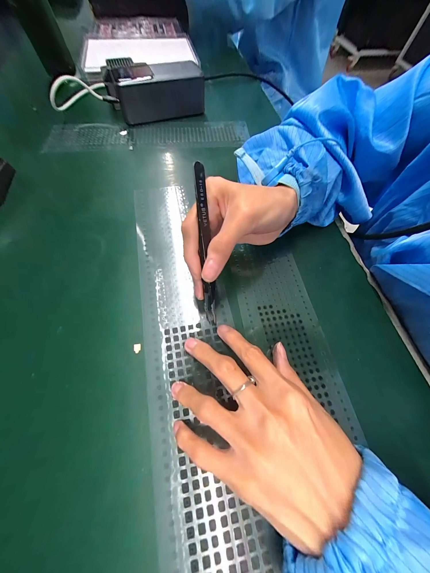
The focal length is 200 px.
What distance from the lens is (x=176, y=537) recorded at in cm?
12.1

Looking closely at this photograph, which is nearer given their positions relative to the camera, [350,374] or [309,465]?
[309,465]

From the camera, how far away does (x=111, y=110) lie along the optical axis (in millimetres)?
319

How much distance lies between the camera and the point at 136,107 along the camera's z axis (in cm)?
29.8

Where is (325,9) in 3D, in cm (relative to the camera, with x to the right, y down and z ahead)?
(26.5, -66.6, 47.2)

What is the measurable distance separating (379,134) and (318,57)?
706 millimetres

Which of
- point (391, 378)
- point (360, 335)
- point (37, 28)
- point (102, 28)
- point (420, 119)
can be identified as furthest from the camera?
point (102, 28)

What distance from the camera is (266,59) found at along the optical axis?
535 mm

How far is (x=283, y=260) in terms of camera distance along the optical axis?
23.8cm

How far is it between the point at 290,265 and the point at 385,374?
149 mm

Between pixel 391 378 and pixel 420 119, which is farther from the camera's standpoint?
pixel 391 378

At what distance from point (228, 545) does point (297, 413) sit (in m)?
0.095

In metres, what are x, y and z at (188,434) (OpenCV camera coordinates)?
(-0.017, 0.096, 0.127)

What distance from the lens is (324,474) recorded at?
0.099m

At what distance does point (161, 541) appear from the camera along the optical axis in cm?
12.0

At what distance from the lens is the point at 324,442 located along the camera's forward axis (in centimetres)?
10.5

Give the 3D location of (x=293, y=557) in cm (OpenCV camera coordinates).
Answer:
(3.9, 13.4, 9.7)

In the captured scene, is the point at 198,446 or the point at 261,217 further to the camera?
the point at 261,217

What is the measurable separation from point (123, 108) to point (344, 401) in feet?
1.489

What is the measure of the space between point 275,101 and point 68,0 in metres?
0.639

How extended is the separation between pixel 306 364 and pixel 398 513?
8.6 cm

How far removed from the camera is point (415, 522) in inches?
3.44

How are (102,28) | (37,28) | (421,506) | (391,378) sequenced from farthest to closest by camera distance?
(102,28)
(37,28)
(391,378)
(421,506)
